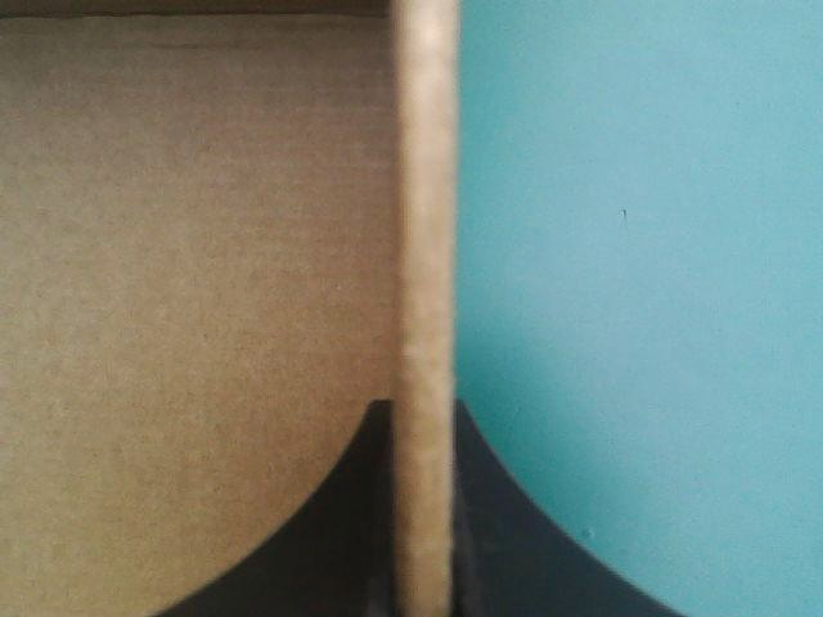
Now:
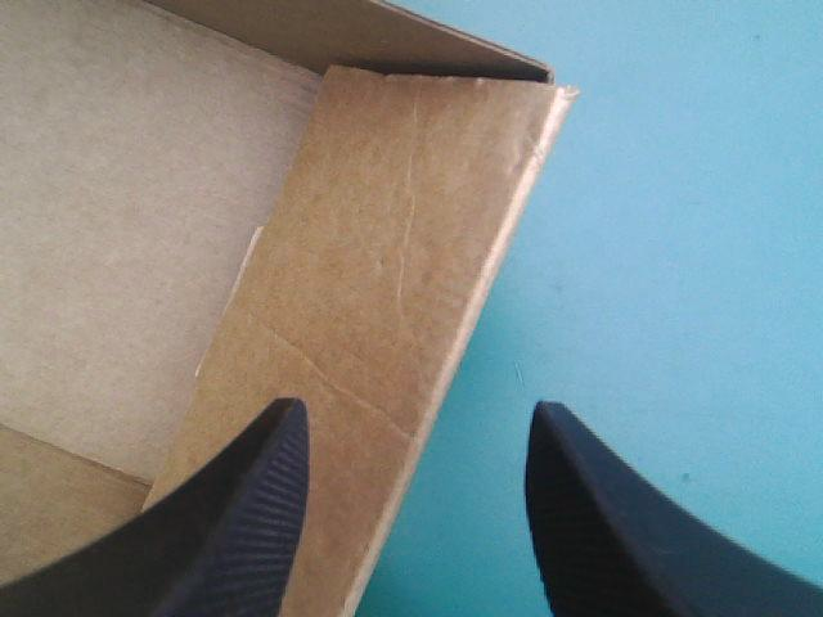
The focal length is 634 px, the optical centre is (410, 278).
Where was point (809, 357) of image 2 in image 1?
[680, 442]
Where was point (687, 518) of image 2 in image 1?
on the gripper
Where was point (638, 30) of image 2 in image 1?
[543, 212]
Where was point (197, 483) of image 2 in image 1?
on the gripper
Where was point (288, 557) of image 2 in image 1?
on the gripper
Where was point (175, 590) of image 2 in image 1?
on the gripper
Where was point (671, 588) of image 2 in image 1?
on the gripper
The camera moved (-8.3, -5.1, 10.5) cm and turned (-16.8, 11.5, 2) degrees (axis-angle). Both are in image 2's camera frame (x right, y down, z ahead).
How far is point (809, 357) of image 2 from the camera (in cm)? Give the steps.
In image 1: (680, 442)
Lens distortion: small
With the camera's turn undone = (680, 442) rotated by (16.8, -11.5, -2) degrees = (536, 242)
Disparity in x = 536 − 809 = -273 px
Pixels from centre = 536 − 410 = 126 px
Depth = (focal length × move right − pixels from centre × move ahead) ÷ disparity = (634 × (-8.3) − 126 × 10.5) ÷ (-273) = (-5262.2 − 1323) ÷ (-273) = -6585.2 ÷ (-273) = 24.1 cm
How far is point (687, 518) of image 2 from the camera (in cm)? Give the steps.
In image 1: it moves with the camera, so can't triangulate
Estimated depth ≈ 8.2 cm
